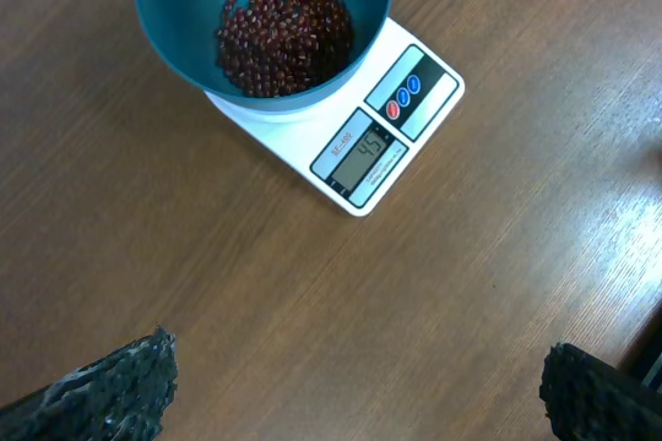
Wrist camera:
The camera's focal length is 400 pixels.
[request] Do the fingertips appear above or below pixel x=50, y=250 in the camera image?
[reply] below
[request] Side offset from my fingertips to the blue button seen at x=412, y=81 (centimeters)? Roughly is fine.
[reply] 4 centimeters to the right
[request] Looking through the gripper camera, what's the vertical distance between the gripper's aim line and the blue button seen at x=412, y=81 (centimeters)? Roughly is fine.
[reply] 3 centimeters up
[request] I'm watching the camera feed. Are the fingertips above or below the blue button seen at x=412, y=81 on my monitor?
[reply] below
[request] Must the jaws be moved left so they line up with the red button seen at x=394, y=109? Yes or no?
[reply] no
